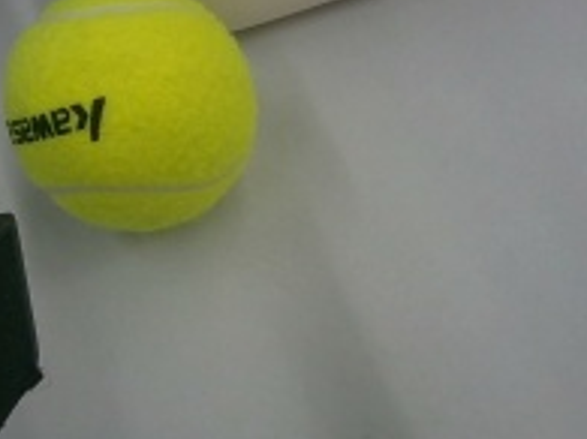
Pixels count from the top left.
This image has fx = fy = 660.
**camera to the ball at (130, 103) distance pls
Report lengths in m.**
Around 0.154 meters.

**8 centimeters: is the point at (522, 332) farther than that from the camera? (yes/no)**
Yes.

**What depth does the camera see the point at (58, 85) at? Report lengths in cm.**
Around 15.5 centimeters.

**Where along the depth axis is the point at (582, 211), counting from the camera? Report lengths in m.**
Around 0.208 meters.

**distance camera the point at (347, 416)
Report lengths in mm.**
Around 176 millimeters.

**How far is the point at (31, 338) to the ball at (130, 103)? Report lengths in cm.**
Around 7.9 centimeters.

